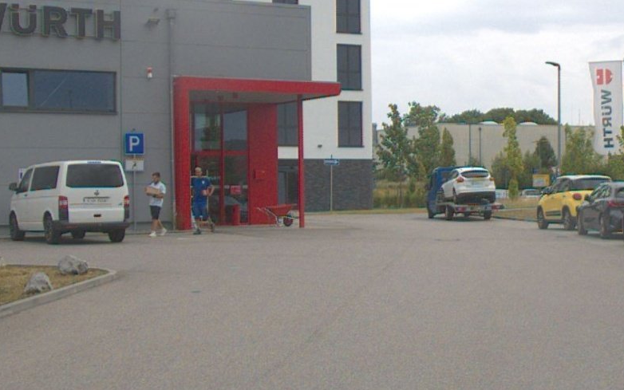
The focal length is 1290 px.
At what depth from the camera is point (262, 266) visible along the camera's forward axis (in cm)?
2354

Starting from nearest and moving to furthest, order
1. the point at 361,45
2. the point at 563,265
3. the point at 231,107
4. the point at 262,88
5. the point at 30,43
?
the point at 563,265 → the point at 30,43 → the point at 262,88 → the point at 231,107 → the point at 361,45

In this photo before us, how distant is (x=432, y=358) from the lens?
11.1 m

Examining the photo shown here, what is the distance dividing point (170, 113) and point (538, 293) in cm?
2356

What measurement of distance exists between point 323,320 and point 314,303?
1.87 meters

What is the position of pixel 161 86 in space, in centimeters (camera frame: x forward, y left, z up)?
(3895, 446, 308)

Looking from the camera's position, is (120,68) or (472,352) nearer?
(472,352)

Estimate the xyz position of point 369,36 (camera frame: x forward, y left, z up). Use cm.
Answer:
(7646, -342, 900)

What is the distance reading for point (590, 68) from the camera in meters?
55.7

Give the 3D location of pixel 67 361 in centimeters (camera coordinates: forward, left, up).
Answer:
(1124, 207, -135)

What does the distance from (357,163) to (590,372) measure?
66008mm

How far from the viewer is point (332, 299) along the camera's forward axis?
16664mm

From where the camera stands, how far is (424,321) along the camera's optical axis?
13880mm

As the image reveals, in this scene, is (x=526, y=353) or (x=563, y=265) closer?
(x=526, y=353)

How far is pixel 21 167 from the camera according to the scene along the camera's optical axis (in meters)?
37.1

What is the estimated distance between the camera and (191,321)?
14269mm

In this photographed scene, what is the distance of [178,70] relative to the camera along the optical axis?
39.2 m

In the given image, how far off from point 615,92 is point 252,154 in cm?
1883

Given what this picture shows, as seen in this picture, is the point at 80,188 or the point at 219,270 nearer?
the point at 219,270

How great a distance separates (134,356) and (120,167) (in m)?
21.3

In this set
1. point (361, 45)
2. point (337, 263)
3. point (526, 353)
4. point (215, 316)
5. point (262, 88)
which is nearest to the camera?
point (526, 353)

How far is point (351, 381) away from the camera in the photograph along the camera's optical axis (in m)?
9.86

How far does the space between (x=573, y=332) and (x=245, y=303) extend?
502 cm
